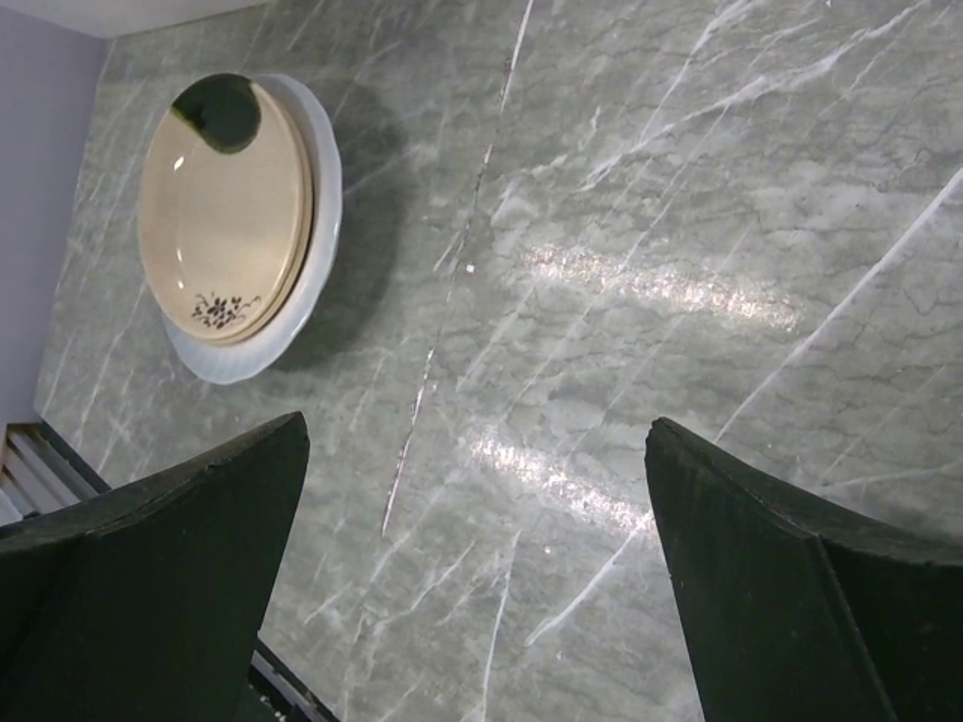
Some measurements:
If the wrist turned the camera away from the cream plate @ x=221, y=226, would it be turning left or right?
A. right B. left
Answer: A.
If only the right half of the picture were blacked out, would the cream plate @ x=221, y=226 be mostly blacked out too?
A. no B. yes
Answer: A.
